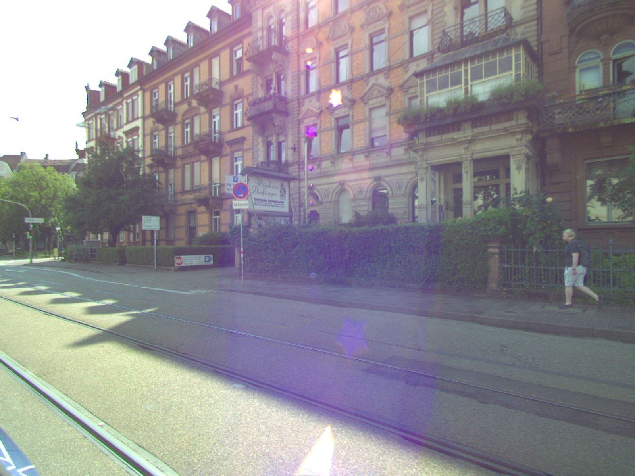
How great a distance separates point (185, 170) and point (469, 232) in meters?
25.7

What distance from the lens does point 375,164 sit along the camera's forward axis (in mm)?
19638

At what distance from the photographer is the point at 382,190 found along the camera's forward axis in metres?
19.7

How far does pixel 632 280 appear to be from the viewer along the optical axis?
28.9 feet

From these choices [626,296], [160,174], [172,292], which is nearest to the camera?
[626,296]

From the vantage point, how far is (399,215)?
18.8 metres

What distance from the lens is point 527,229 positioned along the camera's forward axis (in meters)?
12.0

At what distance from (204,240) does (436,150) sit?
16250 millimetres

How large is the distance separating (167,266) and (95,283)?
5.07m

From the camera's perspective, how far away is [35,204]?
191ft

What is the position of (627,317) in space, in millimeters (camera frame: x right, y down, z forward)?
(5848, 1460, 7623)

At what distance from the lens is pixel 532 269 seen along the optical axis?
995 cm

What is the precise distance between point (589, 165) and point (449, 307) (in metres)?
9.78

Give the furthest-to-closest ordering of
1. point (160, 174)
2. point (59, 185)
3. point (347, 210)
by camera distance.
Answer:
point (59, 185), point (160, 174), point (347, 210)

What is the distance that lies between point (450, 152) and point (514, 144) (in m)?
2.28

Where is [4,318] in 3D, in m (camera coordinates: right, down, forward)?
(-6.89, 1.71, 8.55)

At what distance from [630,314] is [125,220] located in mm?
28037

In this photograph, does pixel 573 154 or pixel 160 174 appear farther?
pixel 160 174

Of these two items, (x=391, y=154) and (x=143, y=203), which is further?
(x=143, y=203)

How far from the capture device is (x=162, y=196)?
1299 inches

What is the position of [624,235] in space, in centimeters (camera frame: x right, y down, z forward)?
(1032, -9, 1359)

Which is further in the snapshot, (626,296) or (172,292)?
(172,292)

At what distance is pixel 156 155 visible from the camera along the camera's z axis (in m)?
32.2
